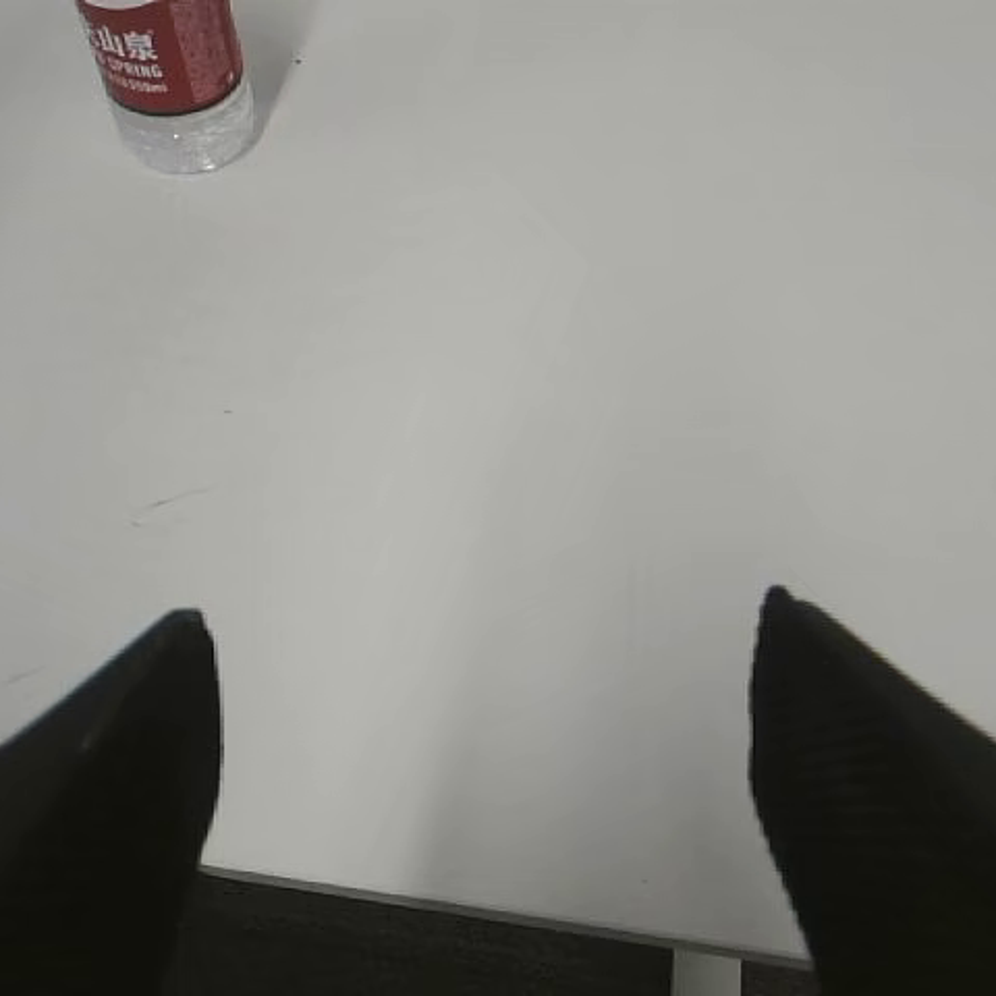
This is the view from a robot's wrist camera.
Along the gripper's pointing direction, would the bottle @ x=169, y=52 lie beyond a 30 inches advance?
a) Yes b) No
b
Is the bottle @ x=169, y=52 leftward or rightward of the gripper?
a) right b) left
b
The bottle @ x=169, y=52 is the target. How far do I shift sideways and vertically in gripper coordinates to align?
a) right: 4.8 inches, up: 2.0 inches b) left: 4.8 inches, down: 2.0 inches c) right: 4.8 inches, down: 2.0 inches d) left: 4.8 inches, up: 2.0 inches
d
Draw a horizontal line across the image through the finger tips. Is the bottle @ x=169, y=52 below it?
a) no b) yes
a
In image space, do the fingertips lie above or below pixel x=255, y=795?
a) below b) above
b
